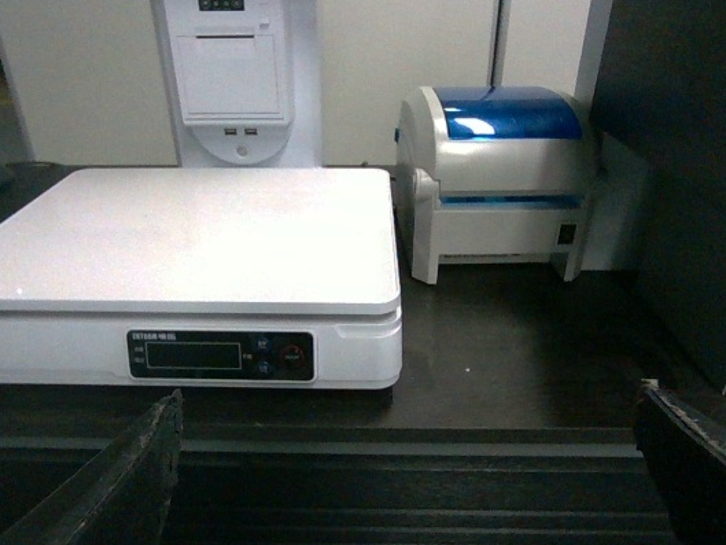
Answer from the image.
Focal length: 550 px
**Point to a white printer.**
column 498, row 179

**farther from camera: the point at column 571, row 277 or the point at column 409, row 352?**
point at column 571, row 277

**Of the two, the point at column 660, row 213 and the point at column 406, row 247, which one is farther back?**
point at column 406, row 247

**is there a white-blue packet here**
nope

